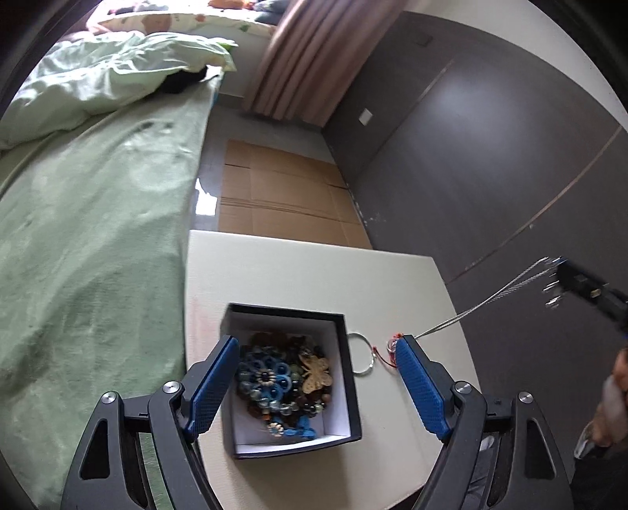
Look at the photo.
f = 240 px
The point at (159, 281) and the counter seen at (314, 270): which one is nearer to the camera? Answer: The point at (159, 281)
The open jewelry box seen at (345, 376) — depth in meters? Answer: Roughly 0.190 metres
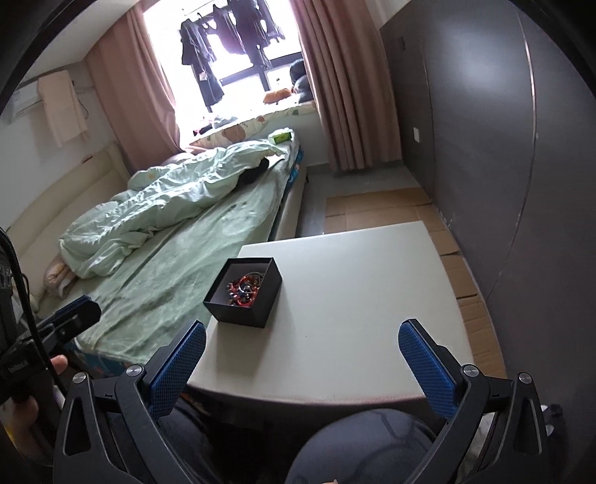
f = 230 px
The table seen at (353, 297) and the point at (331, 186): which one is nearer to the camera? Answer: The table seen at (353, 297)
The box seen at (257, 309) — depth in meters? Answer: Roughly 0.347 metres
